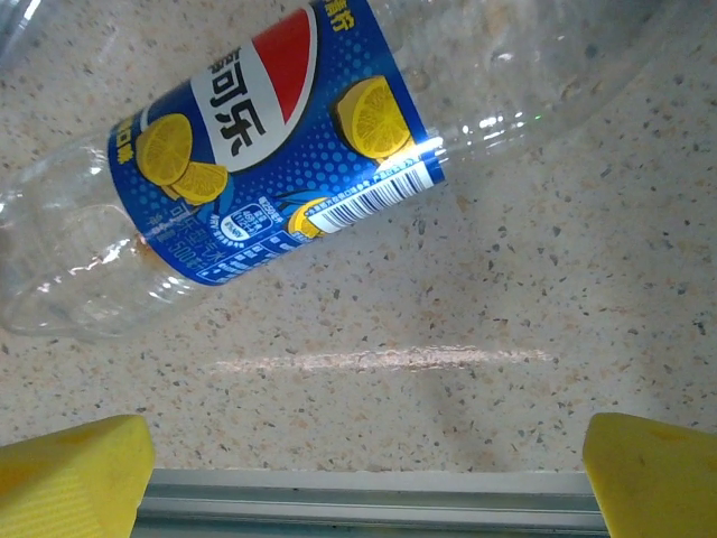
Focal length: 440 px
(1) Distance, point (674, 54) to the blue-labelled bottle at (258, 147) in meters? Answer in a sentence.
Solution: I'd say 0.130 m.
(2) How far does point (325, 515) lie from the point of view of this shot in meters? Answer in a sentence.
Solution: I'd estimate 0.211 m.
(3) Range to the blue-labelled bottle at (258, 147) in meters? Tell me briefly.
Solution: Estimated at 0.104 m.
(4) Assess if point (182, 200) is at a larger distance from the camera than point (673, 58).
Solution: No.
